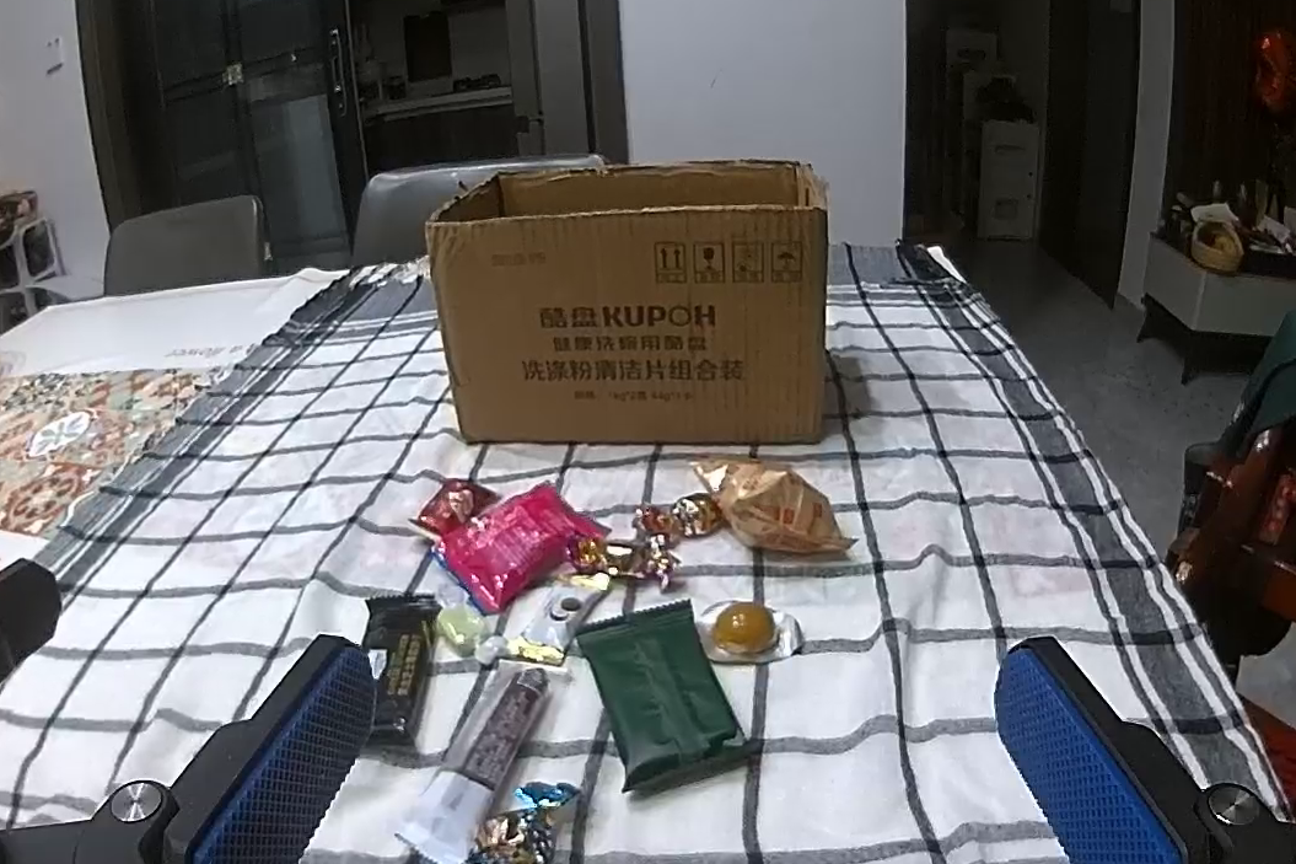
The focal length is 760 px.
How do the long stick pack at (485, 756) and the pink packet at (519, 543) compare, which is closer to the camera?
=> The long stick pack.
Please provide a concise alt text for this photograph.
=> Assorted wrapped snacks and sweets lie on a checked tablecloth in front of an open carton, with a gripper's two blue-padded jaws in the foreground.
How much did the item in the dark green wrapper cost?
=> The price of the item in the dark green wrapper cannot be determined from the photo.
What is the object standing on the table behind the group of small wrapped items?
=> It is an open brown cardboard box with printed text on its front.
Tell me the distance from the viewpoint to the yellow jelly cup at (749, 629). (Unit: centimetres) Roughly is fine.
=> 31 cm.
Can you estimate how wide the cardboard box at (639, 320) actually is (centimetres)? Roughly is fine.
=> 23 cm.
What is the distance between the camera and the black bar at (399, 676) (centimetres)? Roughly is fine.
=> 30 cm.
